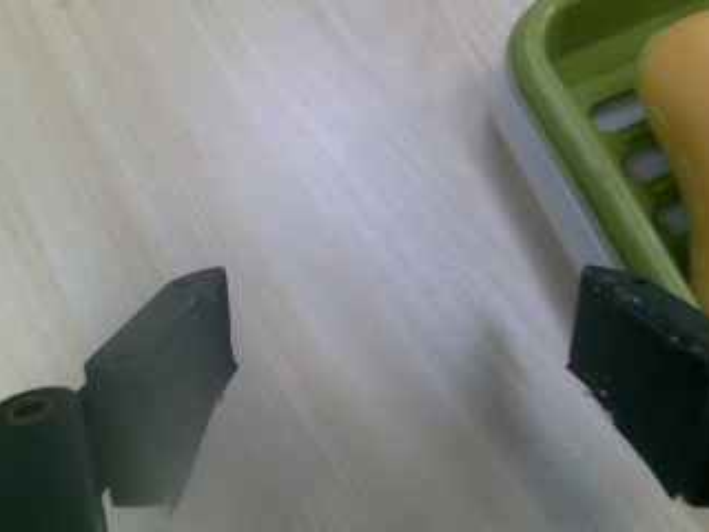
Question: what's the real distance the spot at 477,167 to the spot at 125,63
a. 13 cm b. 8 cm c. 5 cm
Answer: a.

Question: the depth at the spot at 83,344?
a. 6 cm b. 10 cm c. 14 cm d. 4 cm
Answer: c.

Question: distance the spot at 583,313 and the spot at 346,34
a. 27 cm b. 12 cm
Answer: b.

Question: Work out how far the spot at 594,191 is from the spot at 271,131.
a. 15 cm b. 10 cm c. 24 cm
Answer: b.

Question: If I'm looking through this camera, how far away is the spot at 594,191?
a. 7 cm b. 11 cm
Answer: b.

